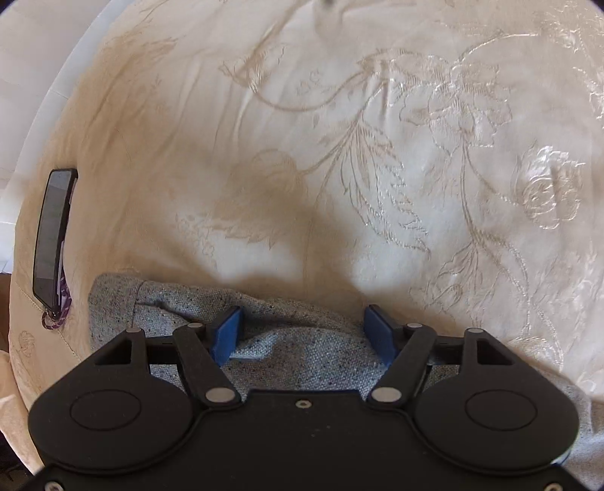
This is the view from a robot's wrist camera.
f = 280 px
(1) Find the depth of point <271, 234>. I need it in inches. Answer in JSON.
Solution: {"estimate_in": 6.3}
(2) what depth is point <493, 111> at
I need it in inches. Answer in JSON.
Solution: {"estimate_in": 5.3}
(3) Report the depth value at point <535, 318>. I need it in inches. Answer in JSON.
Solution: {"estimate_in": 4.9}
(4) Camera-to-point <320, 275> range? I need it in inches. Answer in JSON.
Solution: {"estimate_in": 6.0}
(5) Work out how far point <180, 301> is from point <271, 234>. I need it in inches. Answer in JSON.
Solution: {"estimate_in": 2.5}
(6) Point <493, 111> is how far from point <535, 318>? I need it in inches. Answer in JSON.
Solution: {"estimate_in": 5.2}
